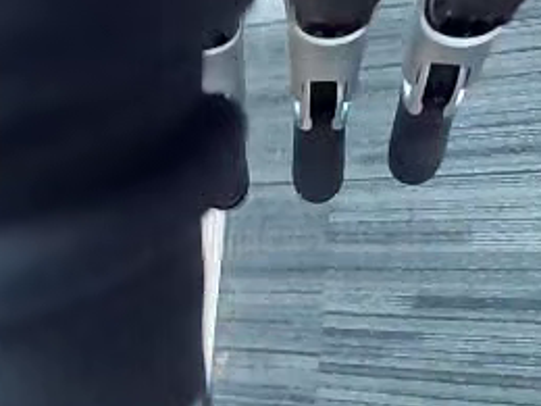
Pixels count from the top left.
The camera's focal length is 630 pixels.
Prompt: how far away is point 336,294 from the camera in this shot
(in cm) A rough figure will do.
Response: 62 centimetres

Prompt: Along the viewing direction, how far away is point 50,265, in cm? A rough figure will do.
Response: 5 centimetres

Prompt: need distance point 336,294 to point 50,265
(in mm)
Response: 587 millimetres

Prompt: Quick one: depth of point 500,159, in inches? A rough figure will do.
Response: 24 inches

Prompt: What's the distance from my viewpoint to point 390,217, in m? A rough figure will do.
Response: 0.62 metres

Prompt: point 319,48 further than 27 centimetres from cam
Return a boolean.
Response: false

